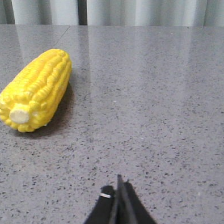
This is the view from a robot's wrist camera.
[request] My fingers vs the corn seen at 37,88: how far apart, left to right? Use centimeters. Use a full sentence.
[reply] Measured left/right from the fingertips, the corn seen at 37,88 sits 7.1cm to the left.
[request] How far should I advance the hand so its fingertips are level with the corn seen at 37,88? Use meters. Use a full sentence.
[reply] The axial distance from the jaws to the corn seen at 37,88 is 0.146m.
